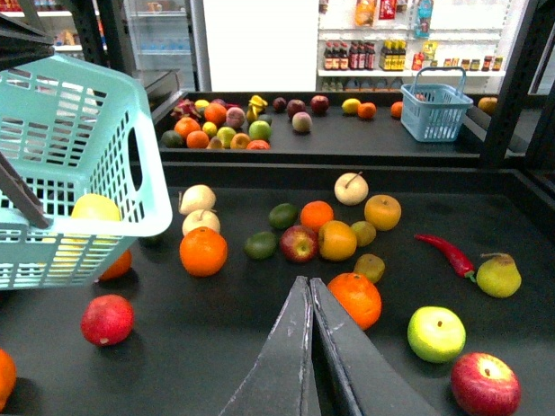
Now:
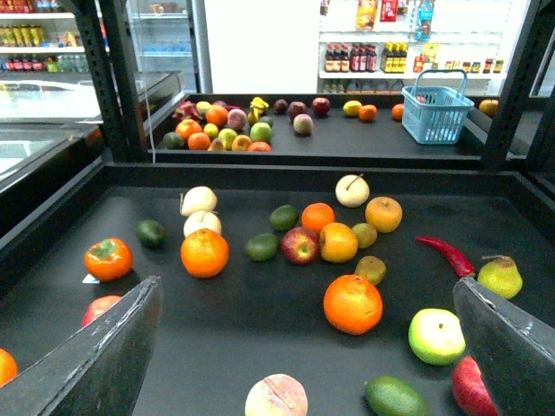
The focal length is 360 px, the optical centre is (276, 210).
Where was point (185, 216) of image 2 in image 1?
[184, 215]
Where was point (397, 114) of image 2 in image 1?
[396, 112]
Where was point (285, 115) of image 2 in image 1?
[284, 113]
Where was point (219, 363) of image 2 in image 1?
[219, 362]
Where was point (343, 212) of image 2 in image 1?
[342, 210]
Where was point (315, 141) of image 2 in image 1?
[314, 139]
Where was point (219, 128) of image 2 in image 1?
[217, 127]
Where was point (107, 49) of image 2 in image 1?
[105, 48]
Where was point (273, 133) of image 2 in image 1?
[271, 131]
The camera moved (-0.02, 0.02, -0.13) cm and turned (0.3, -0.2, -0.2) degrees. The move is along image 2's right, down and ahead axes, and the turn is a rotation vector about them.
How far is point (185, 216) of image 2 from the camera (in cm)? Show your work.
In image 1: (184, 215)
Lens distortion: small
With the camera's turn undone = (184, 215) rotated by (-0.3, 0.2, 0.2) degrees = (185, 217)
Parallax in y = 217 - 216 = 1 px, too small to triangulate
Depth ≈ 92.0 cm
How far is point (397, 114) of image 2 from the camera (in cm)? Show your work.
In image 1: (396, 112)
Lens distortion: small
With the camera's turn undone = (396, 112) rotated by (-0.3, 0.2, 0.2) degrees = (398, 114)
Parallax in x = 398 - 397 = 1 px, too small to triangulate
Depth ≈ 158.3 cm
